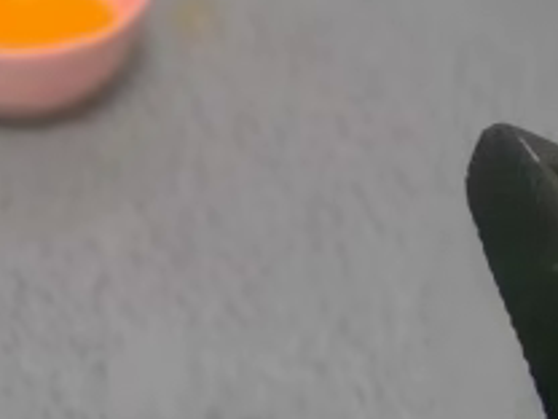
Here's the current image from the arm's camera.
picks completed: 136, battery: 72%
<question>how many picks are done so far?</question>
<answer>136 picks</answer>
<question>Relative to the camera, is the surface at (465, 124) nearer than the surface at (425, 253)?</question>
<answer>no</answer>
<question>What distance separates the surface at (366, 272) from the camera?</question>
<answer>approximately 43.8 cm</answer>
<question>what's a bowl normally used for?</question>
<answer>A bowl is normally used for holding food or liquids.</answer>
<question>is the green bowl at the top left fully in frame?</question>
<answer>The bowl at the top left is pink, not green, and it's cut off by the frame edge.</answer>
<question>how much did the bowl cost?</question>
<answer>Can't tell the bowl's price from a photo.</answer>
